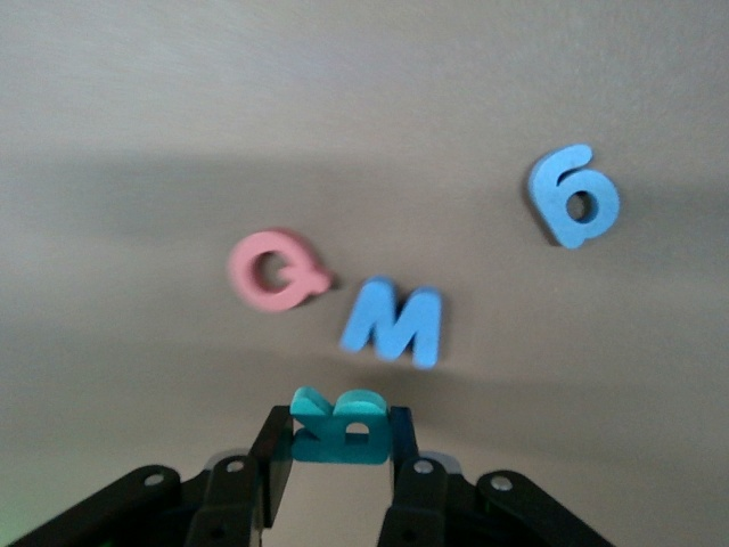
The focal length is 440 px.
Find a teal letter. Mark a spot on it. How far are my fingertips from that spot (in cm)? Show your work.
Where the fingertips would meet: pixel (340, 445), depth ≈ 16.4 cm
Teal letter: pixel (337, 427), depth ≈ 14.9 cm
Forward = object depth - fingertip depth = 14.9 - 16.4 = -1.5 cm
Right of the fingertips ≈ 0.0 cm
Down from the fingertips ≈ -1.2 cm
Total distance = √(forward² + right² + down²) = √((-1.5)² + 0.0² + (-1.2)²) = 1.9 cm
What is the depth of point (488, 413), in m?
0.19
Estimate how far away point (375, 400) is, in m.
0.15
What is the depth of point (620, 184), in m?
0.15
